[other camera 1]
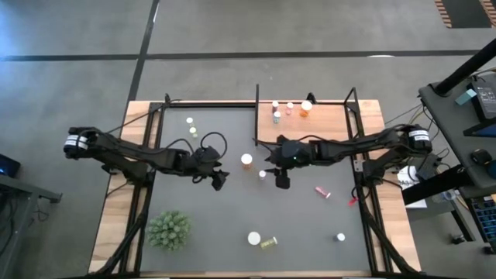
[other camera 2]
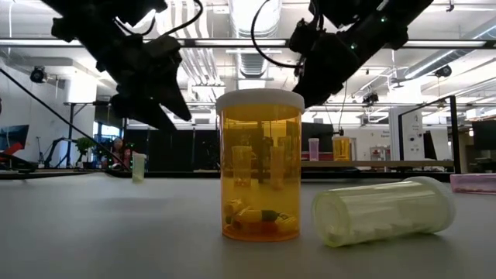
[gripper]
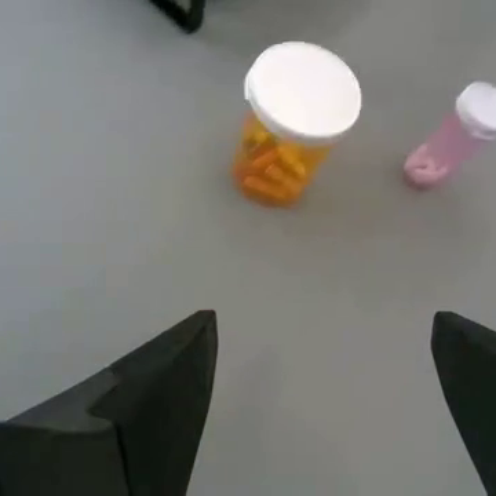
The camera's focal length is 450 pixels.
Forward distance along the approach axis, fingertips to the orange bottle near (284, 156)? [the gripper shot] around 86 mm
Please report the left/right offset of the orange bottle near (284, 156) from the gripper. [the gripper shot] left: 11 mm
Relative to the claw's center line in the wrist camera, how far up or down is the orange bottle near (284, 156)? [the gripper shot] up: 30 mm
